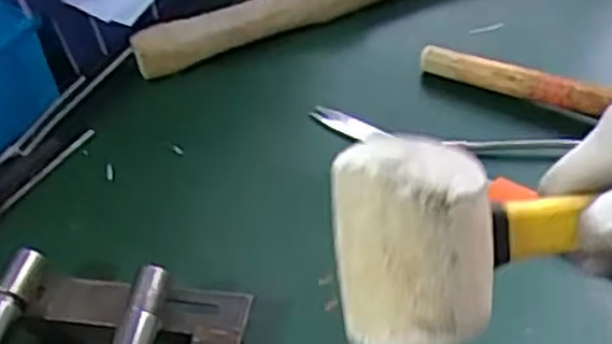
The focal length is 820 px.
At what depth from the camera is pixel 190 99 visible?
67.7 centimetres

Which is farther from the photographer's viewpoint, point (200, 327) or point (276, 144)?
point (276, 144)

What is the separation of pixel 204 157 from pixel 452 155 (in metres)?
0.392

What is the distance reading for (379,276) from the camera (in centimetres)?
25.0

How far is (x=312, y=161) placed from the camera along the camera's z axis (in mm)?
617

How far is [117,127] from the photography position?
66.2 centimetres

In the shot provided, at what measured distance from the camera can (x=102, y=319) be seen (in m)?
0.520

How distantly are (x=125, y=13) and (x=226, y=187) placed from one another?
0.466 ft

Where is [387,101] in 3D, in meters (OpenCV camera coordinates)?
(0.067, -0.057, 0.666)

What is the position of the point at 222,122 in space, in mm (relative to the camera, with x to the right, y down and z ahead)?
(-64, -38, 657)

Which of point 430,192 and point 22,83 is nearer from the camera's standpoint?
point 430,192

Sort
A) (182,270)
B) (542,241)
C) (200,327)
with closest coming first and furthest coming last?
(542,241), (200,327), (182,270)

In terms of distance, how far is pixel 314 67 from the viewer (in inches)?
26.78

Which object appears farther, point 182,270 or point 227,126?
point 227,126

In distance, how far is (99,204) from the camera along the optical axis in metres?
0.616

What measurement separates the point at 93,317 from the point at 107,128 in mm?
189

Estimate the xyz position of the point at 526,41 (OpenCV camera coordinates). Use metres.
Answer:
(0.198, -0.119, 0.726)

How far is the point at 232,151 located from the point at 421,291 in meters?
0.401

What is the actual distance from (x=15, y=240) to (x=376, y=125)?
27.0 cm

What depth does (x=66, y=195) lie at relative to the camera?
62.2cm

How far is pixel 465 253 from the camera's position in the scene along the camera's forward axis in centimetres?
24.7

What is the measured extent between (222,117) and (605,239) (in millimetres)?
431

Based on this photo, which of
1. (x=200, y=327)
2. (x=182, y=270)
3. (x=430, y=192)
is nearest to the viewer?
(x=430, y=192)
